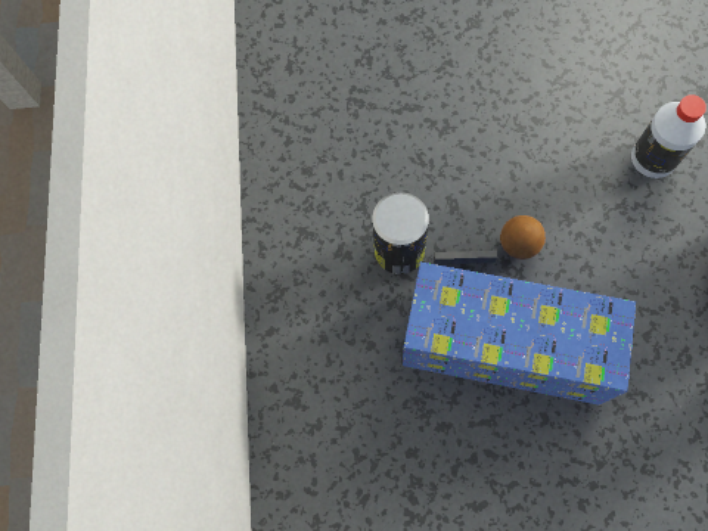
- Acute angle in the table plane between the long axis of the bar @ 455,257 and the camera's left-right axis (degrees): 1
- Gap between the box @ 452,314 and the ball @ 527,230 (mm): 58
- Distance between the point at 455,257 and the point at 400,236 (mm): 122
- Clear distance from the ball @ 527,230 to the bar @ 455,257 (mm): 9
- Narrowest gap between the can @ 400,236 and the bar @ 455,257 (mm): 13
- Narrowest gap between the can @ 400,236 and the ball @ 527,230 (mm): 97
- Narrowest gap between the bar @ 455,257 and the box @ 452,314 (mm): 37
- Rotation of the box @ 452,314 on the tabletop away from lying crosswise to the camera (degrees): 12
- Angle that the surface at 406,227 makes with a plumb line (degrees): 90
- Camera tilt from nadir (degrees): 18
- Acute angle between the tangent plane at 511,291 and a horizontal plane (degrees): 0
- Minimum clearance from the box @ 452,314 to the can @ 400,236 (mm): 24
